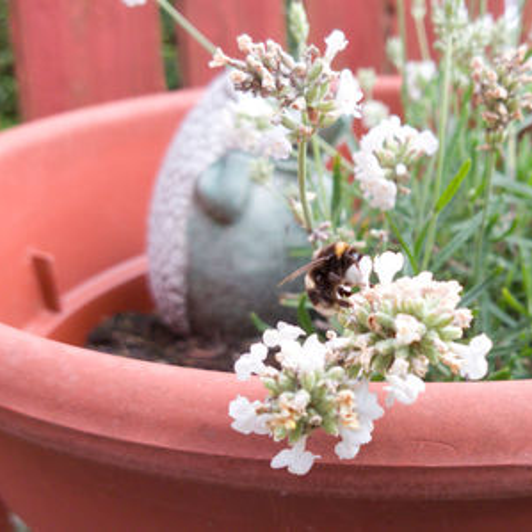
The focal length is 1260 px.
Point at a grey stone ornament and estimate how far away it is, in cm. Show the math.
Pixel: (219, 230)
Edges: (209, 86), (230, 337)
Span in pixels = sqrt((230 - 209)^2 + (337 - 86)^2) = 252 px
Actual span: about 9.5 cm
Distance from the camera = focal length * actual span / span in pixels = 1260 * 9.5 / 252 = 47.5 cm
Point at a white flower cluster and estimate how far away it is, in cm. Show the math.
Pixel: (353, 362)
Edges: (239, 431), (458, 301)
Span in pixels = sqrt((458 - 239)^2 + (431 - 301)^2) = 255 px
Actual span: about 5.4 cm
Distance from the camera = focal length * actual span / span in pixels = 1260 * 5.4 / 255 = 26.7 cm
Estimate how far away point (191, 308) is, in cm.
49.2
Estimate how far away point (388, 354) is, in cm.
26.6
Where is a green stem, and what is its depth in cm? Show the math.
Pixel: (440, 146)
Edges: (424, 267), (451, 40)
Span in pixels = sqrt((451 - 424)^2 + (267 - 40)^2) = 229 px
Actual span: about 6.8 cm
Distance from the camera = focal length * actual span / span in pixels = 1260 * 6.8 / 229 = 37.4 cm
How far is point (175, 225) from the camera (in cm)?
47.9
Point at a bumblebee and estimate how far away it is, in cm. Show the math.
Pixel: (328, 276)
Edges: (315, 308), (344, 242)
Span in pixels = sqrt((344 - 315)^2 + (308 - 242)^2) = 72 px
Actual span: about 1.7 cm
Distance from the camera = focal length * actual span / span in pixels = 1260 * 1.7 / 72 = 29.8 cm
